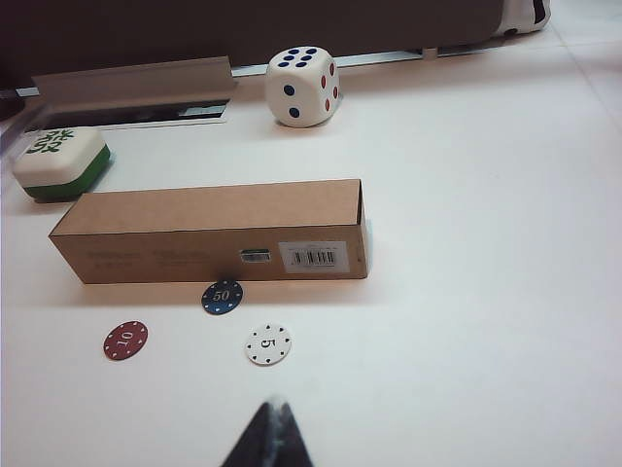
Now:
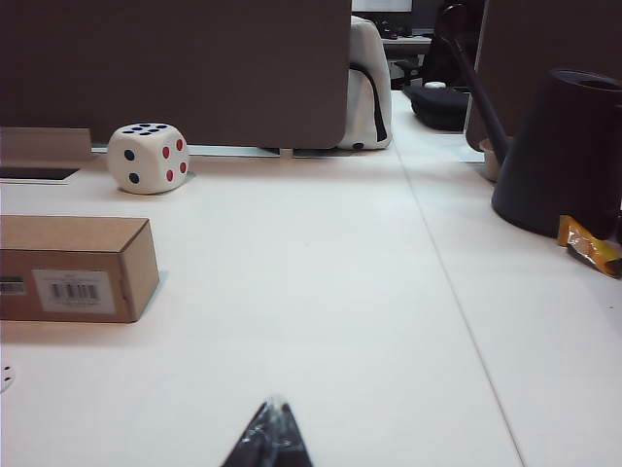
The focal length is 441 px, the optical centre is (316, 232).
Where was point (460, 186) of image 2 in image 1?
out of view
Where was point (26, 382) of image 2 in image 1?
[303, 342]
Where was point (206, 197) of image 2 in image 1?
[367, 124]
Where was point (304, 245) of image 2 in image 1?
[495, 177]
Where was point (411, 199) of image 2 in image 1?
[596, 103]
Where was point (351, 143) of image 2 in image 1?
[503, 30]
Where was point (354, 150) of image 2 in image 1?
[505, 37]
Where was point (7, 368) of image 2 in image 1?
[281, 329]
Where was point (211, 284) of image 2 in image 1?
[417, 232]
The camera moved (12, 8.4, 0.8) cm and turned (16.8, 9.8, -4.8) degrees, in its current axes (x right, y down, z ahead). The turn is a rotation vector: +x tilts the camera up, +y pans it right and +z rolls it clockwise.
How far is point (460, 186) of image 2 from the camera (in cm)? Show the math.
Match in image 1: out of view, so can't triangulate
Depth by eye ≈ 66.5 cm
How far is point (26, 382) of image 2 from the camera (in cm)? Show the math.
Match in image 1: (303, 342)
Lens distortion: small
Corrected for the turn = (303, 342) rotated by (-16.8, -9.8, 4.8) degrees = (202, 495)
Disparity in x = 202 - 26 = 176 px
Pixels from centre = 202 - 316 = -114 px
Depth = (focal length × move right - pixels from centre × move ahead) / disparity = (441 × 12 - (-114) × 0.8) / 176 = (5292 - (-91.2)) / 176 = 5383.2 / 176 = 30.6 cm
